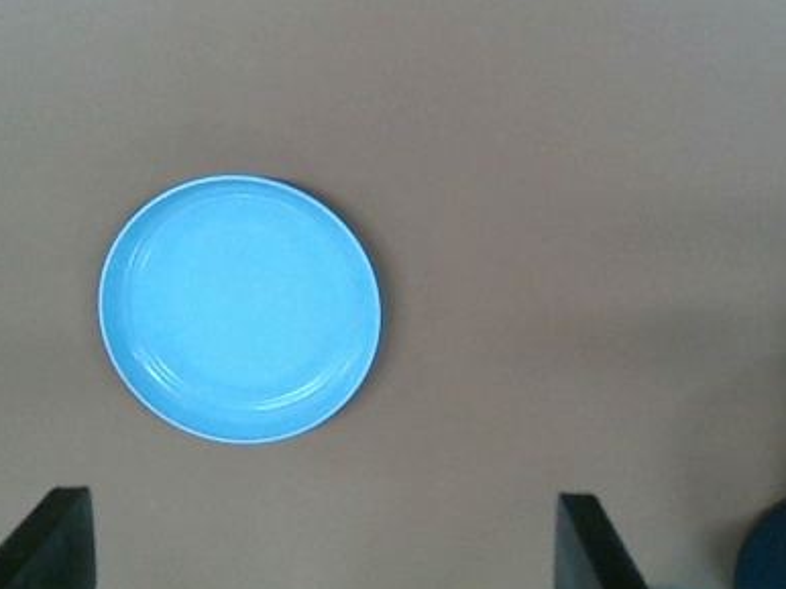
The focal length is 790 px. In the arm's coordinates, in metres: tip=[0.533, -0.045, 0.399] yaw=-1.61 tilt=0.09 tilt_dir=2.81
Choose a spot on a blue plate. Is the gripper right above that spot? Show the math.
Blue plate: pixel (241, 288)
Going straight down, the gripper lands at: (377, 195)
Error right in the image ≈ -0.098 m
Error up in the image ≈ -0.067 m
Image right, in the arm's axes = (cos(yaw), sin(yaw)) = (cos(-1.61), sin(-1.61)) = (-0.039, -0.999)
Image up, in the arm's axes = (-sin(yaw), cos(yaw)) = (0.999, -0.039)
Move = error right × image right + error up × image up = -0.098 × (-0.039, -0.999) + (-0.067) × (0.999, -0.039) = (-0.063, 0.101) m
Target = tip + move = (0.533, -0.045) + (-0.063, 0.101) = (0.470, 0.056) m
Distance to move = √((-0.063)² + 0.101²) = 0.119 m
Lined up (within 0.02 m)? 0.119 ≥ 0.02, so no
